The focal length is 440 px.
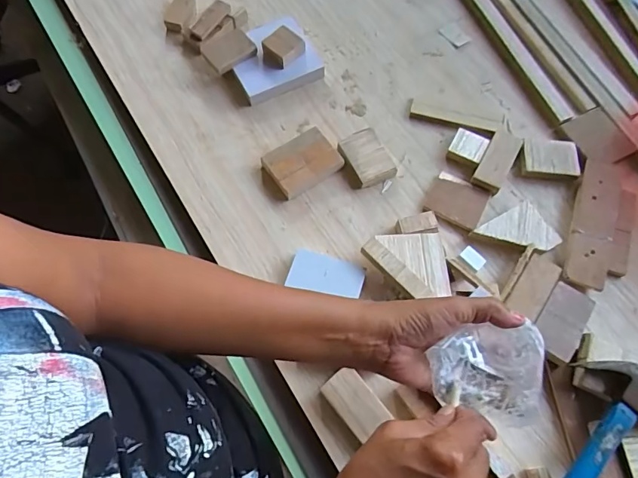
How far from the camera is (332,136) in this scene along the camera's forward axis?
55.5cm

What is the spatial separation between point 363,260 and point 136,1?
518 millimetres

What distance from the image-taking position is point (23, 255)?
9.58 inches

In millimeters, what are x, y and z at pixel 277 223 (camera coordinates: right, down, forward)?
(-49, -18, 514)

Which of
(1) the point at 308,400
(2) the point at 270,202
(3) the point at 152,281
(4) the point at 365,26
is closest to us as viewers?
(3) the point at 152,281

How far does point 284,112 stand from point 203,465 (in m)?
0.435

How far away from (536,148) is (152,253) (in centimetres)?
46.4

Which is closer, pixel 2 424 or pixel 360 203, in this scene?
pixel 2 424

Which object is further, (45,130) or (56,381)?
(45,130)

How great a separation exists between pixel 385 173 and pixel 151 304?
328mm

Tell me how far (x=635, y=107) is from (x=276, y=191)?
0.467 m

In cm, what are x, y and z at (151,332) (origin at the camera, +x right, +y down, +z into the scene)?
(-11.4, 6.4, 29.6)

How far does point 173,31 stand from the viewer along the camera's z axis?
2.003 ft

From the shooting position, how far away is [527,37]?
2.023ft

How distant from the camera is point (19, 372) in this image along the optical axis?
15.4 centimetres

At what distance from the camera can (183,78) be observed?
1.933 ft

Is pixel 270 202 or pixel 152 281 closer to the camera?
pixel 152 281

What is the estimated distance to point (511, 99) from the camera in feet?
1.900

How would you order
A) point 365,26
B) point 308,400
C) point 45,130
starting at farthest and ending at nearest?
1. point 45,130
2. point 365,26
3. point 308,400

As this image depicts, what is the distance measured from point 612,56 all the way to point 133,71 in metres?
0.634

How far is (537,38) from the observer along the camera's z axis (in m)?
0.611

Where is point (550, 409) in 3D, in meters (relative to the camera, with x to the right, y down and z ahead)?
(0.230, 0.169, 0.436)

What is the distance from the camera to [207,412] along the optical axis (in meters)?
0.273
